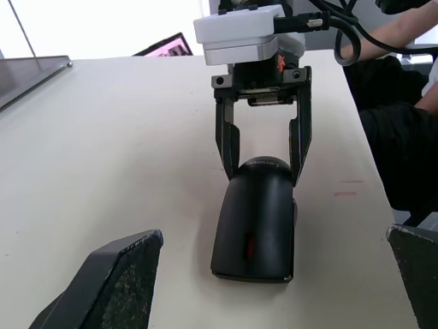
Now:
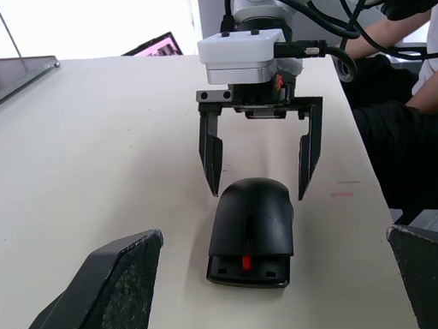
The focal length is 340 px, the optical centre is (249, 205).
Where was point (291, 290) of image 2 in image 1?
[293, 287]
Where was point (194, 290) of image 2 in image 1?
[197, 285]
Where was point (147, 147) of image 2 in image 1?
[155, 146]
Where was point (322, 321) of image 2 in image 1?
[322, 318]
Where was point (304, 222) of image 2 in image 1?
[307, 221]
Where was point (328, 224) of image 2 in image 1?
[331, 223]
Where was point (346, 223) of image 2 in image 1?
[348, 222]
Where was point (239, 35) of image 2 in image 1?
moved
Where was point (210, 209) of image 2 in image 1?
[215, 207]
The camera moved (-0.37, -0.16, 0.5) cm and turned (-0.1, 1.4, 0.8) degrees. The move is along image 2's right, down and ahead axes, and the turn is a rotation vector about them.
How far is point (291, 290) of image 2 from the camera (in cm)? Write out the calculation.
Match in image 1: (293, 287)
Lens distortion: small
Corrected for the turn = (293, 287) rotated by (0.1, -1.4, -0.8) degrees = (286, 286)
Parallax in x = 286 - 291 = -5 px, too small to triangulate
Depth ≈ 23.0 cm
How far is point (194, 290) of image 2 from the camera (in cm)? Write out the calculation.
Match in image 1: (197, 285)
Lens distortion: small
Corrected for the turn = (197, 285) rotated by (0.1, -1.4, -0.8) degrees = (190, 285)
Parallax in y = 285 - 290 = -5 px, too small to triangulate
Depth ≈ 23.8 cm
